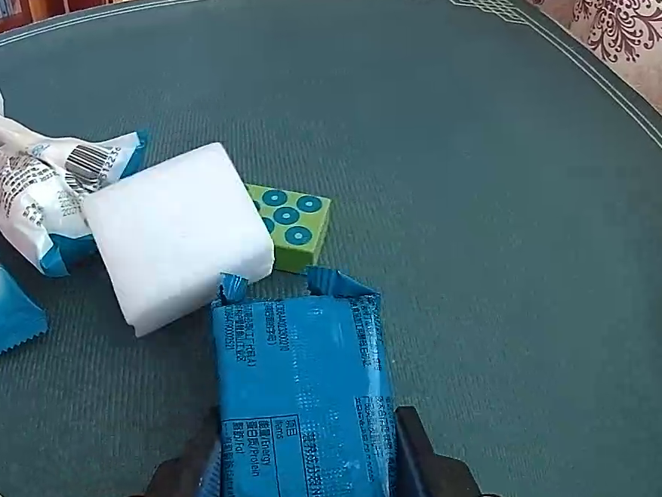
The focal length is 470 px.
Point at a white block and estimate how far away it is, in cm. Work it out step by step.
Position in the image: (177, 226)
Endpoints: (107, 268), (253, 204)
Size in pixels = sqrt((253 - 107)^2 + (268 - 204)^2) = 159 px
True size: about 5.0 cm
Distance from the camera = focal length * true size / size in pixels = 470 * 5.0 / 159 = 14.8 cm
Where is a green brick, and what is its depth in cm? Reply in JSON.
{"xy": [298, 233], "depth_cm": 16.6}
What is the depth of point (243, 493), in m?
0.097
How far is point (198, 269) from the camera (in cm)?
13.5
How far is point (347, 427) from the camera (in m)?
0.105
